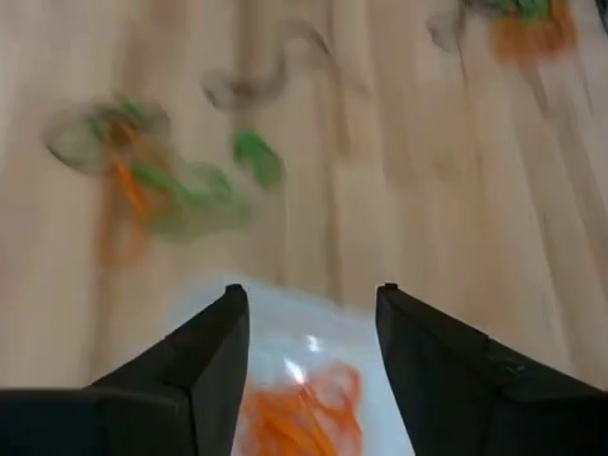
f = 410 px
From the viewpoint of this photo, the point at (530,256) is 351 mm away.
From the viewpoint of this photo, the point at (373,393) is 283 mm away.
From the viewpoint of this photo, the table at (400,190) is 351 mm away.
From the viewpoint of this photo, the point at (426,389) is 80 mm away.
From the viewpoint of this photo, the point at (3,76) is 320 mm away.
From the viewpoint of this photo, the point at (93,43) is 347 mm away.
